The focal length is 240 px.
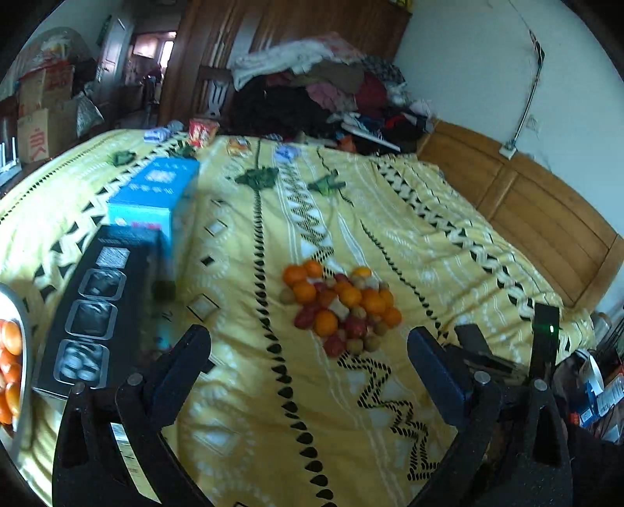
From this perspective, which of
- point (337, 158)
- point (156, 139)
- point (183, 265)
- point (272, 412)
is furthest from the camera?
point (337, 158)

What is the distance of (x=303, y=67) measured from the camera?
1.196 meters

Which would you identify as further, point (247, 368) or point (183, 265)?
point (183, 265)

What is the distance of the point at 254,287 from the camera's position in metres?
0.366

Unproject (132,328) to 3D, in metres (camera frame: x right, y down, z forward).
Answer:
(-0.114, 0.044, 0.117)

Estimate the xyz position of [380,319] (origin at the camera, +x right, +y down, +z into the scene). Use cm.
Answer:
(11.6, 10.1, 38.6)

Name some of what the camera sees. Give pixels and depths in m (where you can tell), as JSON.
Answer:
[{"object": "yellow patterned bedspread", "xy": [410, 250], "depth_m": 0.633}, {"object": "metal bowl", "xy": [23, 332]}, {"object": "wooden headboard", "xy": [527, 211]}, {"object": "black box", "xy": [98, 312]}, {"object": "blue box", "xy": [156, 199], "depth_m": 0.212}]

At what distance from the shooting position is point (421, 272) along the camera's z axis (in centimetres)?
55.0

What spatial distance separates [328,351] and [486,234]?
74.5 centimetres

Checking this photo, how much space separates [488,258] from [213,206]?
78.7cm

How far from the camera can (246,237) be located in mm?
444

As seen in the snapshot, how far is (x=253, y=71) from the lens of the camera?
112.8cm

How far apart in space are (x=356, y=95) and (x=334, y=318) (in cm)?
150.5

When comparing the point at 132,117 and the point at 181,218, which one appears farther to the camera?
the point at 132,117

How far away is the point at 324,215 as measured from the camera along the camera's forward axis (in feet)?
2.130

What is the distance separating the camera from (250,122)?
1.299m

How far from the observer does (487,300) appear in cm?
47.1

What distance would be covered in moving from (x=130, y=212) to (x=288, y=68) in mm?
1556
